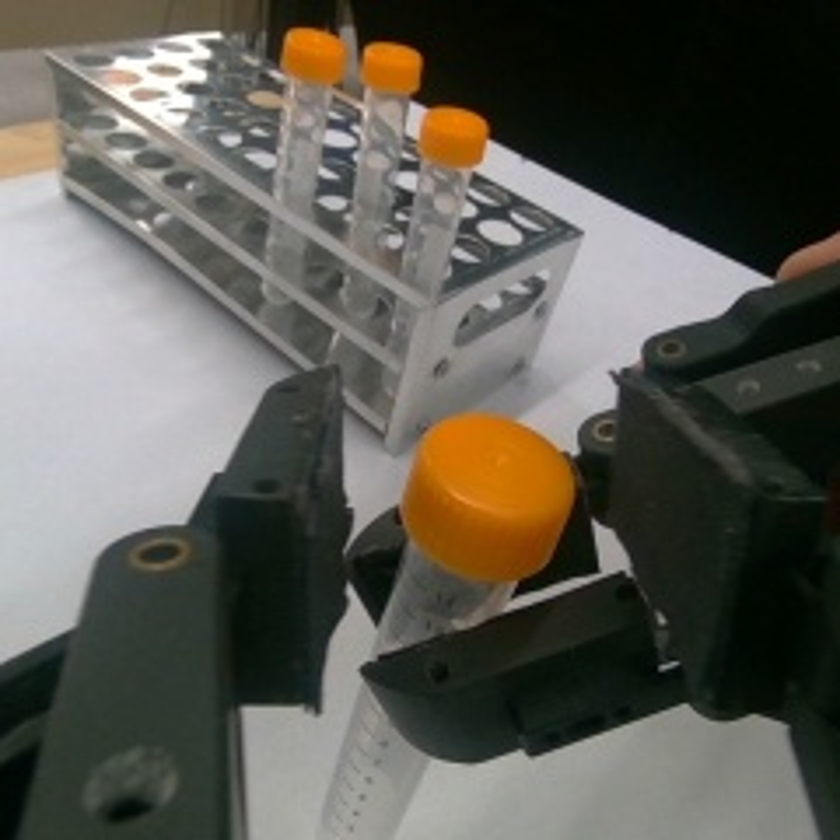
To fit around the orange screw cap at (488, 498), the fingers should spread 0.020 metres.
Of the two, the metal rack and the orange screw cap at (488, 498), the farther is the metal rack.
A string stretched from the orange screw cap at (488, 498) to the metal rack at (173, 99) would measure 0.314 metres.
